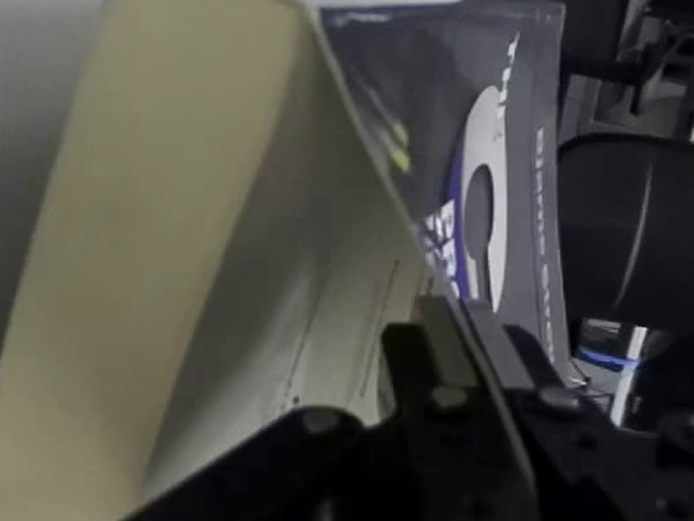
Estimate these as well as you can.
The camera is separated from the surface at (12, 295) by 13 centimetres.
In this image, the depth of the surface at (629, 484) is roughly 11 centimetres.
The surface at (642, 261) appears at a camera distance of 191 centimetres.
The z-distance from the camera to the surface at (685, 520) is 10 centimetres.
